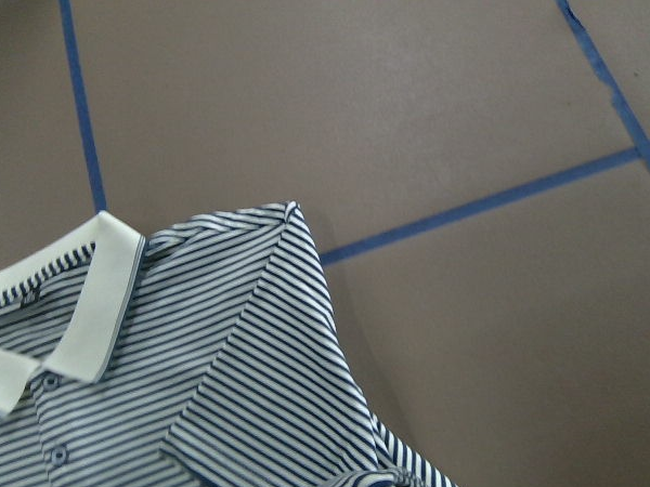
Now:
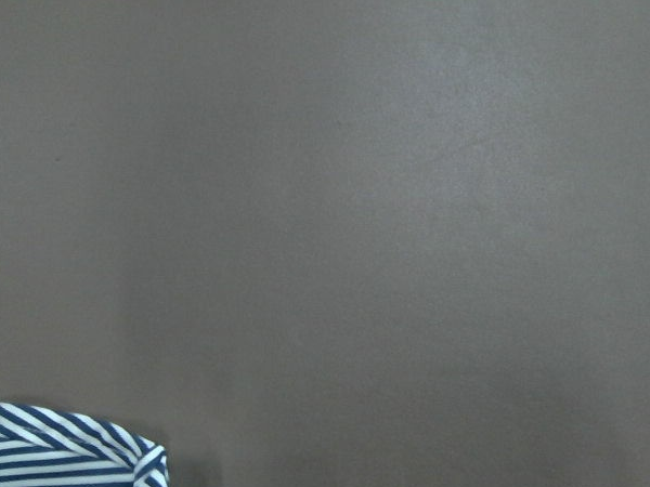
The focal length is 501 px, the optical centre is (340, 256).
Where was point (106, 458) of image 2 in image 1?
[264, 225]
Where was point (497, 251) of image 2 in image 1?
[450, 48]
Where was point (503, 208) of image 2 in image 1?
[445, 25]
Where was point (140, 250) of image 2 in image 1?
[239, 117]
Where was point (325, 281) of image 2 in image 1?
[356, 96]
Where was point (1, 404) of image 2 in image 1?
[189, 220]
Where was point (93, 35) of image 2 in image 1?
[159, 12]
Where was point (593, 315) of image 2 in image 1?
[514, 62]
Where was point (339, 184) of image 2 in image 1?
[345, 44]
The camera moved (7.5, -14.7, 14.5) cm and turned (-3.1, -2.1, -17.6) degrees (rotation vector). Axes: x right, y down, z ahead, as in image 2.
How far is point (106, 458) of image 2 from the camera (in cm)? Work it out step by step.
In image 1: (264, 225)
Lens distortion: small
Without the rotation = (264, 225) rotated by (3.1, 2.1, 17.6) degrees = (299, 179)
Disparity in y = 179 - 458 = -279 px
Pixels from centre = 179 - 256 = -77 px
Depth = (focal length * move down - pixels from centre * move ahead) / disparity = (501 * (-14.7) - (-77) * 14.5) / (-279) = (-7364.7 - (-1116.5)) / (-279) = -6248.2 / (-279) = 22.4 cm
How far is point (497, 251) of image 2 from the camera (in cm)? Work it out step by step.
In image 1: (450, 48)
Lens distortion: small
Without the rotation = (450, 48) rotated by (3.1, 2.1, 17.6) degrees = (536, 61)
Disparity in y = 61 - 251 = -190 px
Pixels from centre = 61 - 256 = -195 px
Depth = (focal length * move down - pixels from centre * move ahead) / disparity = (501 * (-14.7) - (-195) * 14.5) / (-190) = (-7364.7 - (-2827.5)) / (-190) = -4537.2 / (-190) = 23.9 cm
